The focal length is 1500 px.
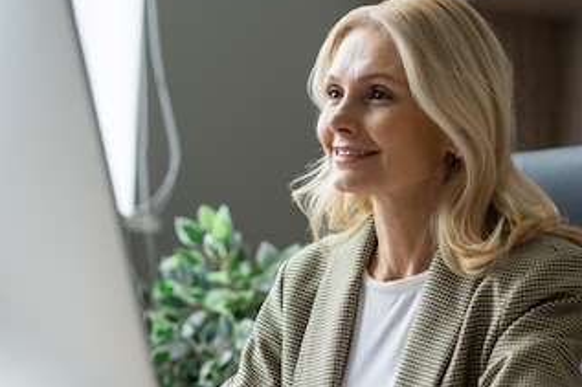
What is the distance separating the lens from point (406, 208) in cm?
179

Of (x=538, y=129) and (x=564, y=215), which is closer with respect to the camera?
(x=564, y=215)

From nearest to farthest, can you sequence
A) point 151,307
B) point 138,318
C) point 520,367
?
1. point 138,318
2. point 520,367
3. point 151,307

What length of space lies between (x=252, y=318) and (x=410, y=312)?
3.79 feet

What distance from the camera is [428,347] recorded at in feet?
5.25

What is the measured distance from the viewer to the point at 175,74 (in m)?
3.38

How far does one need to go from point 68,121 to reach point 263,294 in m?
1.84

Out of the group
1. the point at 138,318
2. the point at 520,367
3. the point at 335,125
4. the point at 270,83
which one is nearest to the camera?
the point at 138,318

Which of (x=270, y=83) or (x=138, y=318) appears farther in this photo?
(x=270, y=83)

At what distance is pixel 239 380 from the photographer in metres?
1.80

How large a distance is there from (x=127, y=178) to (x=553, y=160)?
1.53 m

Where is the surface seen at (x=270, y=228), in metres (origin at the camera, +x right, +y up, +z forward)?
(-0.05, -0.08, 3.52)

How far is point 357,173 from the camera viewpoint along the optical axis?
1746 mm

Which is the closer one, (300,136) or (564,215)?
(564,215)

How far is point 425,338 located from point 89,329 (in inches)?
25.0

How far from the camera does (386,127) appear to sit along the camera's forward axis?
1747mm

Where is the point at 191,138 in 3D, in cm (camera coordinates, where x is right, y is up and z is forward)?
(-22, 12, 339)

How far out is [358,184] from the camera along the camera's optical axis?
175cm

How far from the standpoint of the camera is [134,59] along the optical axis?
10.9ft

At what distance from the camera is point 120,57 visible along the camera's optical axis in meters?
3.31

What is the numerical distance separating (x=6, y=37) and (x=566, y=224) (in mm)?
929

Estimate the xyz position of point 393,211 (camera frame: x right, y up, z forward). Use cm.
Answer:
(12, -2, 179)

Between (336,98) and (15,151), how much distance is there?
81 centimetres
